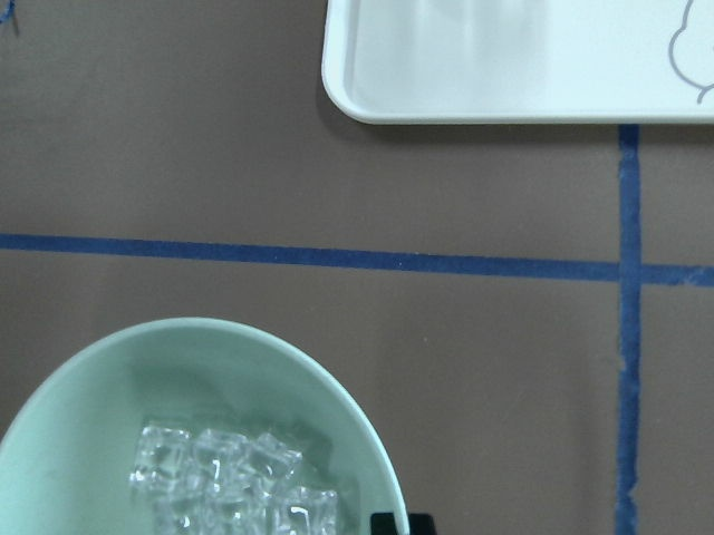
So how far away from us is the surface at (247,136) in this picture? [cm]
30.9 cm.

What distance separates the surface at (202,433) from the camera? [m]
0.208 m, roughly.

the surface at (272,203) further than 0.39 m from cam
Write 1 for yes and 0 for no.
0

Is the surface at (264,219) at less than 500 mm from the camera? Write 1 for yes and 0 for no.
1

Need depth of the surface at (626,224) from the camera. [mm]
That's 260 mm.

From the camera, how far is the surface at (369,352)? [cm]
27.4 cm, roughly.

